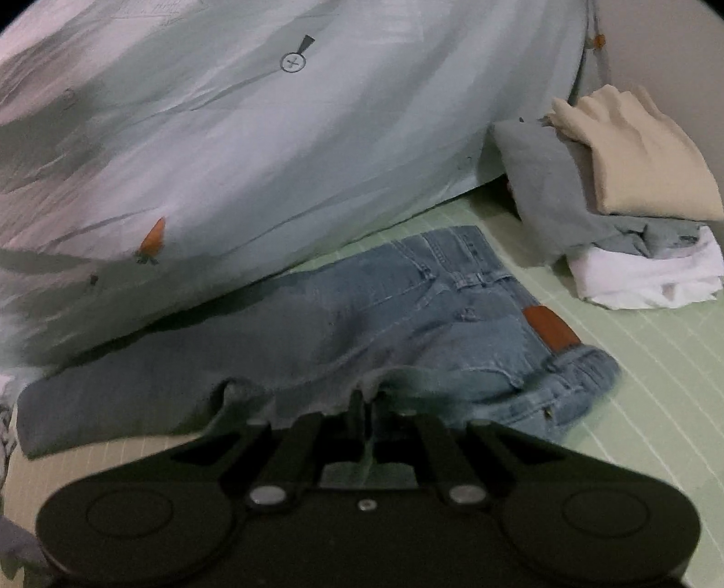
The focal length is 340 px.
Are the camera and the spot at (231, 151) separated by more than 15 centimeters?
yes
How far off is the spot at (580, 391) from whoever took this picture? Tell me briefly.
The spot at (580, 391) has a depth from the camera of 21.5 centimeters.
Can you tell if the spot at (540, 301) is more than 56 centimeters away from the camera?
no
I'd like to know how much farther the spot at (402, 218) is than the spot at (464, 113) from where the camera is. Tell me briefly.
The front-to-back separation from the spot at (464, 113) back to the spot at (402, 218) is 11.3 centimeters.
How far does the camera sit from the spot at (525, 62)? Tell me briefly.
The depth of the spot at (525, 62) is 35.8 centimeters.
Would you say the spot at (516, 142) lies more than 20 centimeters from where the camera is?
yes
